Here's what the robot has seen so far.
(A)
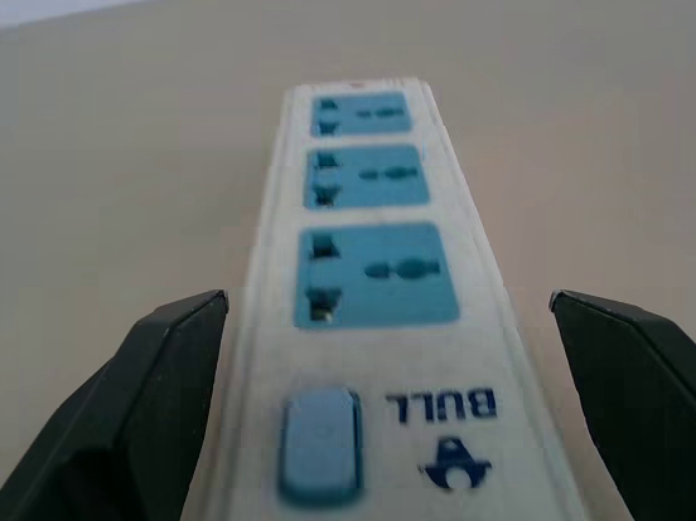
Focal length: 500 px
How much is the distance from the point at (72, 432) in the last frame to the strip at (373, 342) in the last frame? About 5.0 cm.
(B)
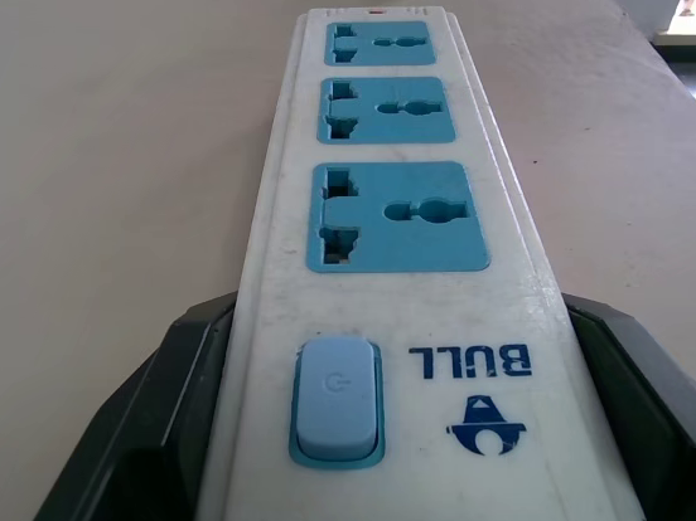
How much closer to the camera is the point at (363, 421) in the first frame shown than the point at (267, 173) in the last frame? 3.5 cm.
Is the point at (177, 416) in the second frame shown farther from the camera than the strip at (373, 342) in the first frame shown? No.
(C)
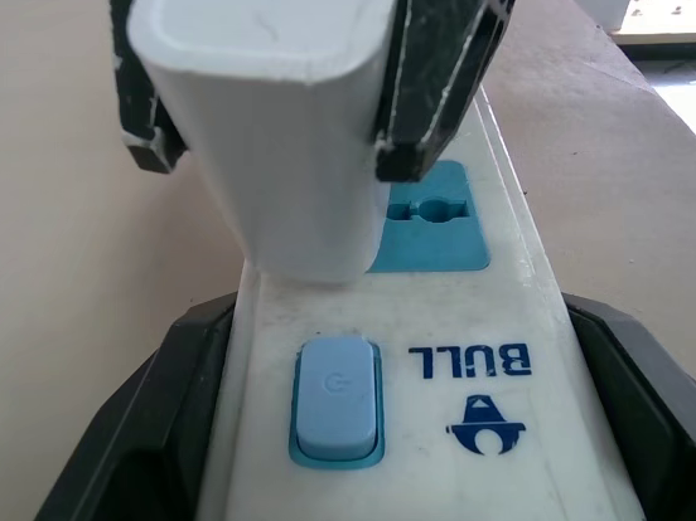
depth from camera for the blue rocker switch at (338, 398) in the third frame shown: About 7.3 cm.
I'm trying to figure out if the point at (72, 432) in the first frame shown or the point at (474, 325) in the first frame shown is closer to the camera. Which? The point at (72, 432) in the first frame shown.
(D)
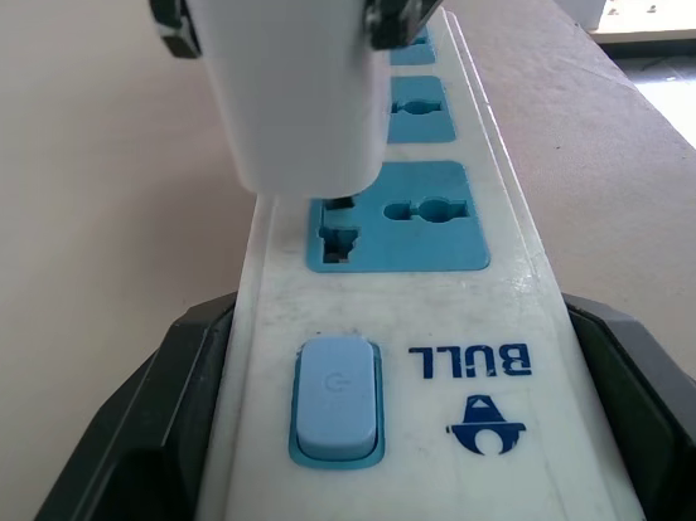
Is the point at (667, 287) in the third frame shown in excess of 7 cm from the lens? Yes.
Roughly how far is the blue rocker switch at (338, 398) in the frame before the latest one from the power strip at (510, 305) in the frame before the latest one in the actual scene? About 3.6 cm.
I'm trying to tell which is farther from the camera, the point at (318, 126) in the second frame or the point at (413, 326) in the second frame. The point at (318, 126) in the second frame.
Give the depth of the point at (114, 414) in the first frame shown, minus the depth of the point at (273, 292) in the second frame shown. -2.4 cm.
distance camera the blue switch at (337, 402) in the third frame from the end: About 6.9 cm.
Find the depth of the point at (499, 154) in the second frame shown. About 11.5 cm.
